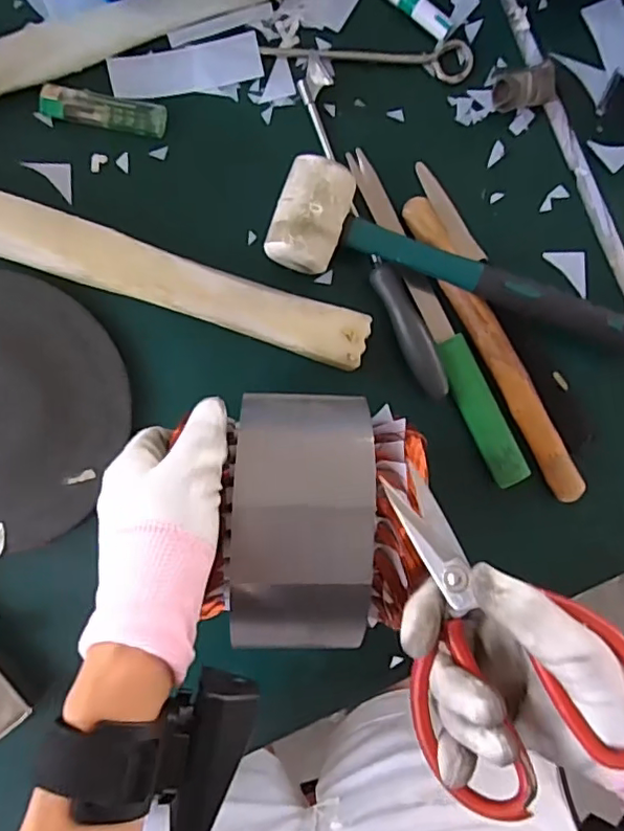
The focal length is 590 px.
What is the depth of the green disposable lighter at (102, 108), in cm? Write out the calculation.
Edges: (39, 98), (167, 124)
Physical size: about 9.3 cm
Size in the image = sqrt((167 - 39)^2 + (124 - 98)^2) = 131 px
Depth = focal length * physical size / size in the image = 590 * 9.3 / 131 = 41.9 cm
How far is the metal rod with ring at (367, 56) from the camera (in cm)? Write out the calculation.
Edges: (261, 55), (473, 55)
Physical size: about 15.4 cm
Size in the image = 473 - 261 = 212 px
Depth = focal length * physical size / size in the image = 590 * 15.4 / 212 = 42.9 cm
